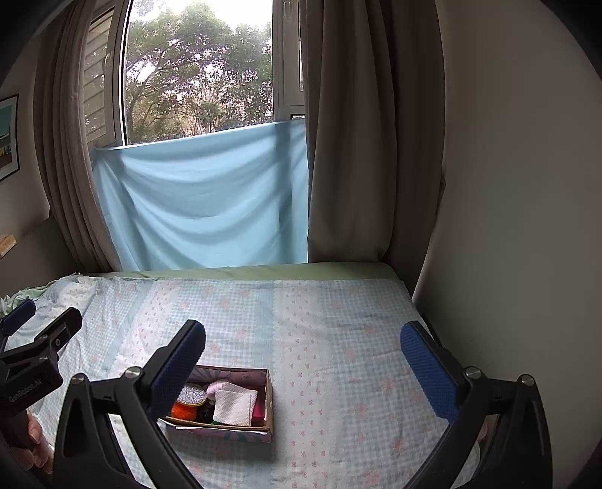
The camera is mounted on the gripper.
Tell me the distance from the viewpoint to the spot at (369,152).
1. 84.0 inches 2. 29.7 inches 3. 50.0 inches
2.
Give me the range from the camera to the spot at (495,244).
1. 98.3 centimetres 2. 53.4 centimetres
2.
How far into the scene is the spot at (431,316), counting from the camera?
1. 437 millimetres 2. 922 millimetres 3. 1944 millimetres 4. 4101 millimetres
2.
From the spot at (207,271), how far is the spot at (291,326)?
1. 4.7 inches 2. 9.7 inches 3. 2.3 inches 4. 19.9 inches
4.
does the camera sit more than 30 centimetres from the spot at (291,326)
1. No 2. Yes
2.
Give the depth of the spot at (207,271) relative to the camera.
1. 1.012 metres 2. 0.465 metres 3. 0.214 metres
1.
